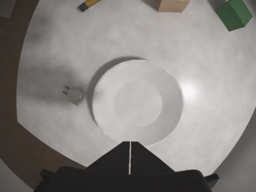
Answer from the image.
(1) What is the distance between the camera and point 53,158? Tell me briefly.
Solution: It's about 130.2 centimetres away.
(2) what is distance of the charger at 74,95 to the camera
Tell me briefly.
Solution: Roughly 19.7 centimetres from the viewpoint.
(3) Estimate how far from the lens the plate at 138,102 is. Tell me briefly.
Solution: About 20.5 centimetres from the camera.
(4) Now find how far the cube at 230,18 is from the charger at 74,95. Tell me briefly.
Solution: Around 33.4 centimetres.
(5) Measure the straight-line distance from point 15,55 to point 64,125. Tell me briefly.
Solution: roughly 167.8 centimetres
(6) The cube at 230,18 is how far from the camera? Tell me briefly.
Solution: Looks like 12.4 centimetres.
(7) For the log: distance between point 53,158 and the plate at 138,102? Tell me briefly.
Solution: Best guess: 179.7 centimetres.
(8) Could you estimate how far point 15,55 is from the camera? Tell me briefly.
Solution: 98.9 centimetres.
